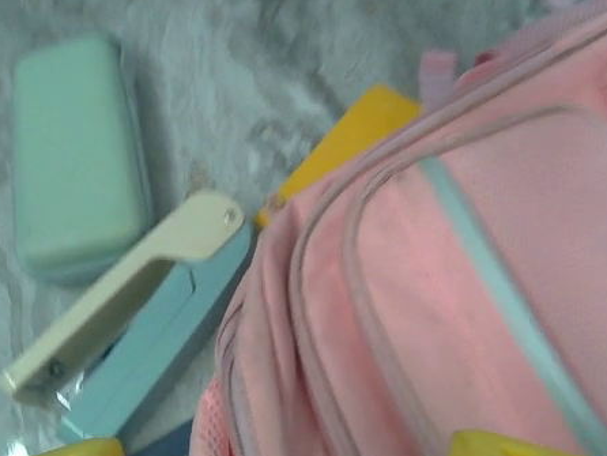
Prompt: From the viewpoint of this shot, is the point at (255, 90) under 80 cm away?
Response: Yes.

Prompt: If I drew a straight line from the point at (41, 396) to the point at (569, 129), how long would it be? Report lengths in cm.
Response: 28

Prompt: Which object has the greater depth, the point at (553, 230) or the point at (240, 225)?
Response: point at (240, 225)

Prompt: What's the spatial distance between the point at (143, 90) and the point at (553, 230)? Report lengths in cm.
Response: 29

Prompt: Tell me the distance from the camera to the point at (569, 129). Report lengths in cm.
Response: 25

